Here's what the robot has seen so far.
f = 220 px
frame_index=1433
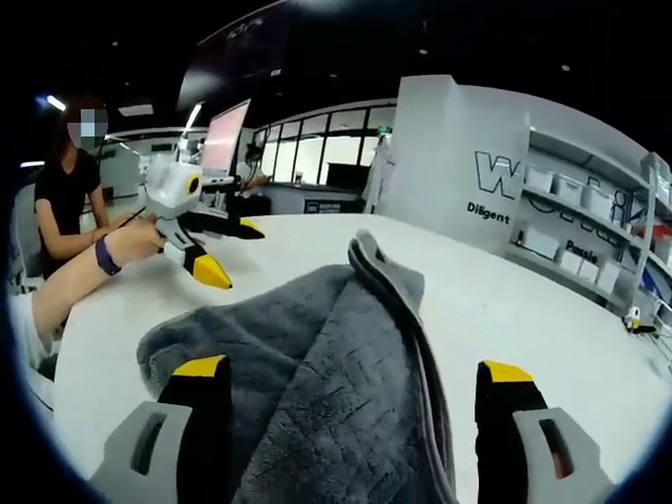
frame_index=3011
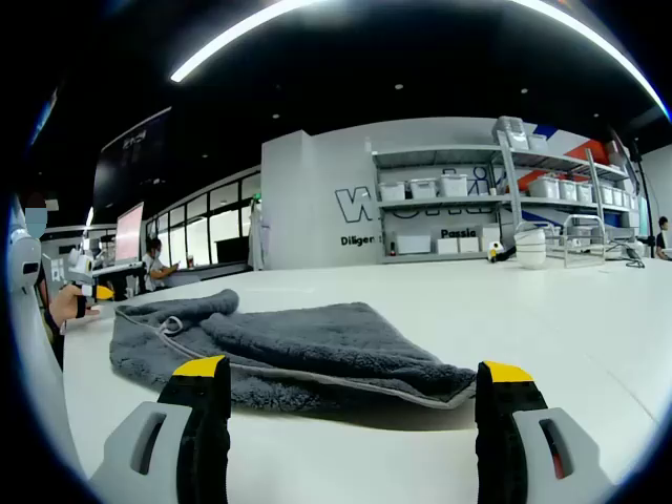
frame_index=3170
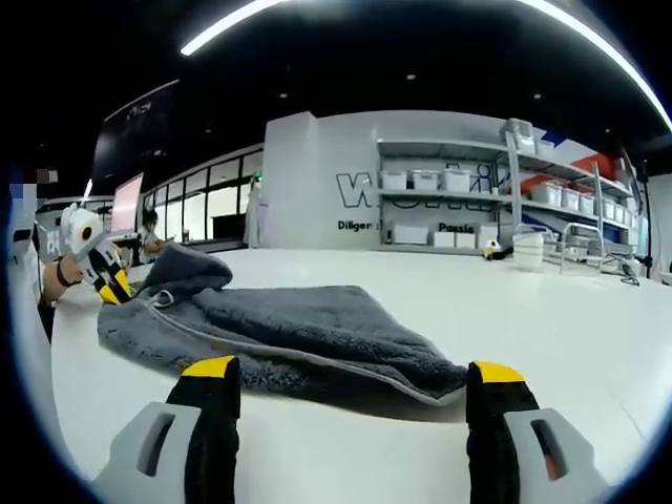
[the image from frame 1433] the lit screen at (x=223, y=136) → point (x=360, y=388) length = 75.6 centimeters.
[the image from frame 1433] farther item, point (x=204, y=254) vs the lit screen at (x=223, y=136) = The lit screen at (x=223, y=136).
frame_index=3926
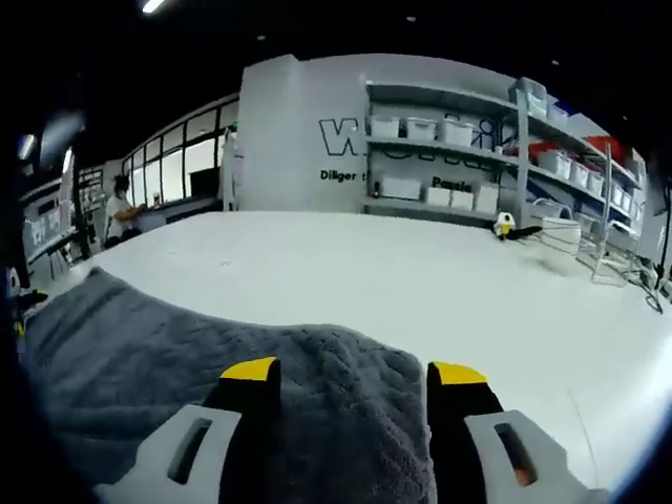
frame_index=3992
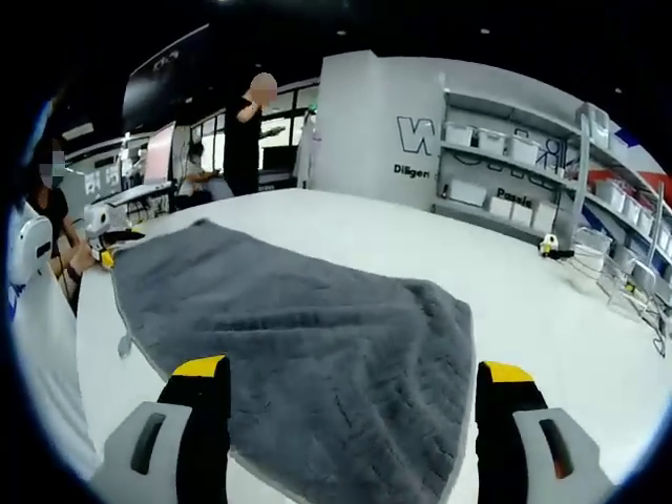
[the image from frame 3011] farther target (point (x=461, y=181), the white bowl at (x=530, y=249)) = Point (x=461, y=181).
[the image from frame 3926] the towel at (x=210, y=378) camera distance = 13.7 centimeters.
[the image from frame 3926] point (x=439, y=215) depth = 226.6 centimeters.
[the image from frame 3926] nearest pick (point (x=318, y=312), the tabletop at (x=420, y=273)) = Point (x=318, y=312).
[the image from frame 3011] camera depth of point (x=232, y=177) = 386.2 centimeters.
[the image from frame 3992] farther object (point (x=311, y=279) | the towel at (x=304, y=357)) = Point (x=311, y=279).
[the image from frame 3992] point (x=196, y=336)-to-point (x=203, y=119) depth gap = 420.1 centimeters.
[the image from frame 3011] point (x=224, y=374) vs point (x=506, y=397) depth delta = 3.0 centimeters.
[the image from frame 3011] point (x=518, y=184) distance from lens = 209.4 centimeters.
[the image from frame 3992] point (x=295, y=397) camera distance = 15.7 centimeters.
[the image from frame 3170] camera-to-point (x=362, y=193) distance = 272.1 centimeters.
